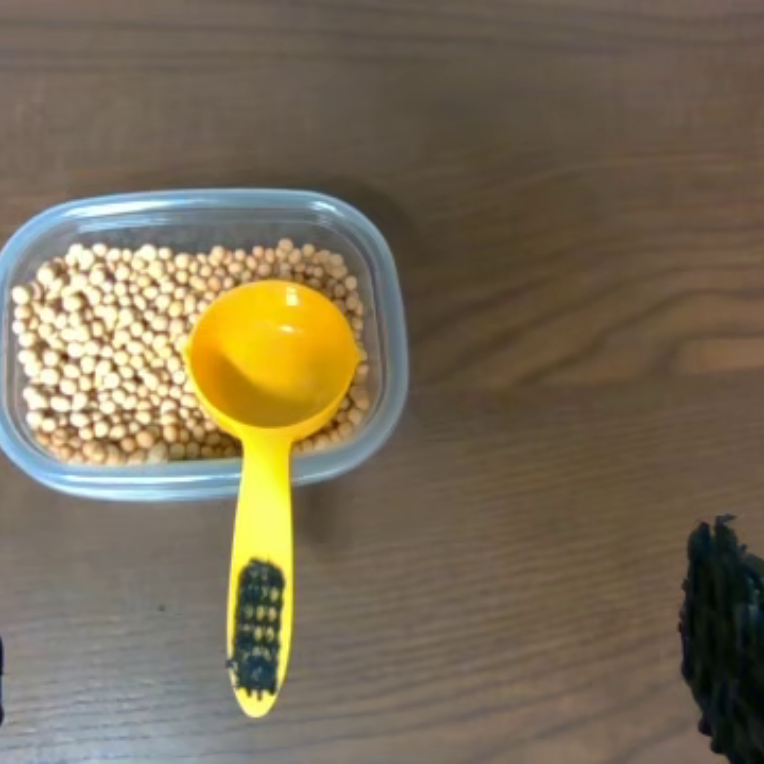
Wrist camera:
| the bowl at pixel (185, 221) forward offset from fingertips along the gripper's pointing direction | 211 mm. |
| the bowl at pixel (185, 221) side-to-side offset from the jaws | 54 mm left. |
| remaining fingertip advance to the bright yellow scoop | 184 mm. |
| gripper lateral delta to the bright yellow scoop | 18 mm left. |
